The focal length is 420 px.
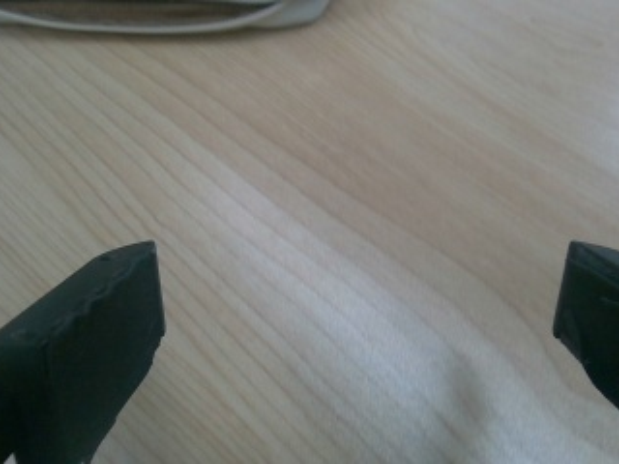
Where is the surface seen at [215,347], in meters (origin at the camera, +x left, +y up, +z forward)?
(0.030, -0.037, 0.134)

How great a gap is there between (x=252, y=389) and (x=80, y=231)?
8.9cm

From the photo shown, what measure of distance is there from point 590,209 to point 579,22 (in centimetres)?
12.0

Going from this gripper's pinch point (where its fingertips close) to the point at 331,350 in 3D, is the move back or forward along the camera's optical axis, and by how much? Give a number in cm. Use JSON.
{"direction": "forward", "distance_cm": 2.0}

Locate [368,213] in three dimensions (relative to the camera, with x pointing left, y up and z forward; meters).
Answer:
(-0.022, 0.007, 0.157)

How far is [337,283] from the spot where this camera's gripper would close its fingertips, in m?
0.033

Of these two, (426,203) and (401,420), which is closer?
(401,420)

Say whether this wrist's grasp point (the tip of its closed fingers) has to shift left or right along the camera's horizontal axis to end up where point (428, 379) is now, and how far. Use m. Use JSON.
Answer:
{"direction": "right", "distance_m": 0.024}

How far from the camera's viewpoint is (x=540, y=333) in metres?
0.132

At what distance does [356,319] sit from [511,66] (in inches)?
5.76

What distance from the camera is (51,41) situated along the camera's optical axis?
0.216 m

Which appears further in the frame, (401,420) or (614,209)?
(614,209)

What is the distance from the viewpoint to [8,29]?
0.222 metres

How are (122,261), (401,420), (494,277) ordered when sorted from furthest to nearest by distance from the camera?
1. (494,277)
2. (401,420)
3. (122,261)

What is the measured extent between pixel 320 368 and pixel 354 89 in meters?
0.124

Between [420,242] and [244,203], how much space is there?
0.067 metres

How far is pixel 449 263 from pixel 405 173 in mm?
42

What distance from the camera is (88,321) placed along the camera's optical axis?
67 mm

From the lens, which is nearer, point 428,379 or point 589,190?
point 428,379

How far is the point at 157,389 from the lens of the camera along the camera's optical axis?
0.421 feet

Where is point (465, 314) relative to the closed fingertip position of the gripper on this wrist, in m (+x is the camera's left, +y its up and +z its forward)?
(-0.039, -0.021, 0.024)

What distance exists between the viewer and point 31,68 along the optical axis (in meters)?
0.206

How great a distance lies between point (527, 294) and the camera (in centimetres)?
13.9

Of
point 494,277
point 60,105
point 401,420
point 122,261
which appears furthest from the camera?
point 60,105

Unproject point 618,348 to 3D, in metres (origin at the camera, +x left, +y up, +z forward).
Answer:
(-0.056, -0.021, 0.074)

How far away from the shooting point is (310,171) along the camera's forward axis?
0.551 ft

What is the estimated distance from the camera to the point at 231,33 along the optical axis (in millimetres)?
214
